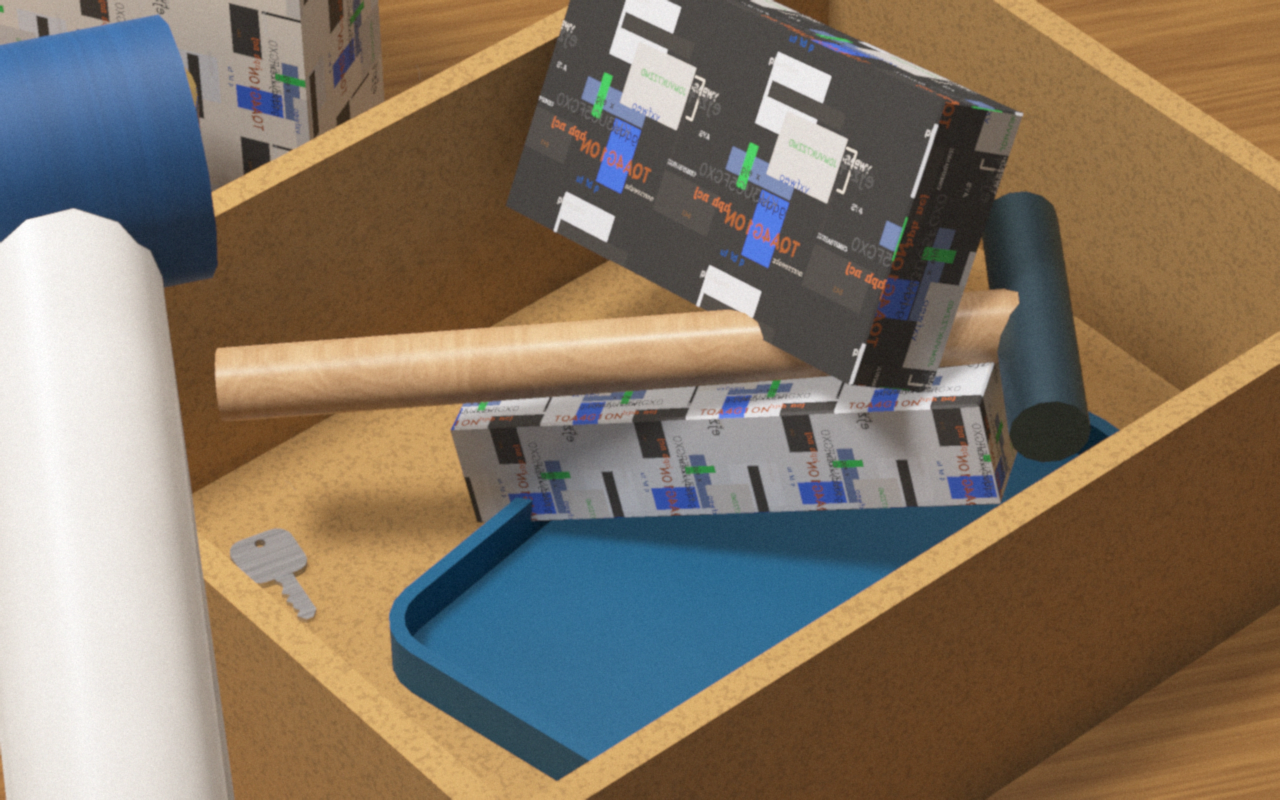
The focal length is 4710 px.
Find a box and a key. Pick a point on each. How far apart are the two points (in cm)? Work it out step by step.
Box: at (770, 175), depth ≈ 158.1 cm
Key: at (276, 567), depth ≈ 163.8 cm
Gap in the image plane ≈ 21.6 cm
Depth gap = 163.8 - 158.1 = 5.7 cm
Total distance = √(gap in the image plane² + depth gap²) = √(21.6² + 5.7²) = 22.3 cm
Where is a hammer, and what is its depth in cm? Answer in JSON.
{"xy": [690, 352], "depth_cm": 157.9}
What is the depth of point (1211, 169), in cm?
162.9
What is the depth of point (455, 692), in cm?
157.7
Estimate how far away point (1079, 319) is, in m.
1.734
